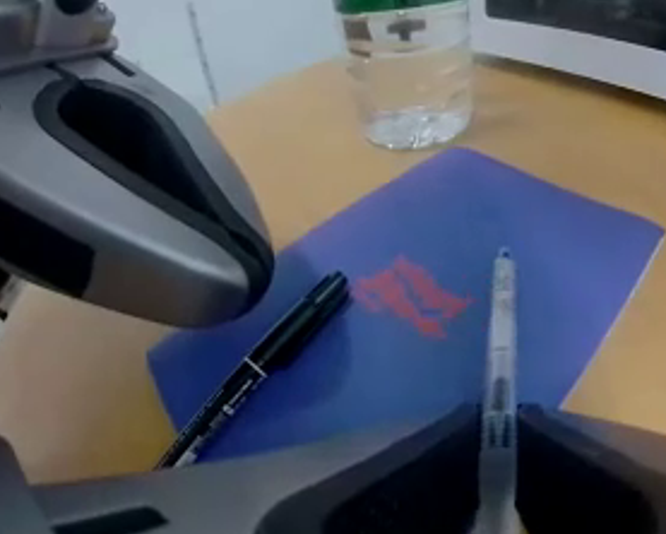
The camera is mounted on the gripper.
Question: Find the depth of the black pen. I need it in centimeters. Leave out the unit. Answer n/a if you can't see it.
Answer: 14.7

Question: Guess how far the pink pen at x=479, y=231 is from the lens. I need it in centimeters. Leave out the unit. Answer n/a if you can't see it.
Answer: n/a

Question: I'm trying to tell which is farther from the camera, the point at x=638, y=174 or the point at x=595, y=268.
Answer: point at x=638, y=174

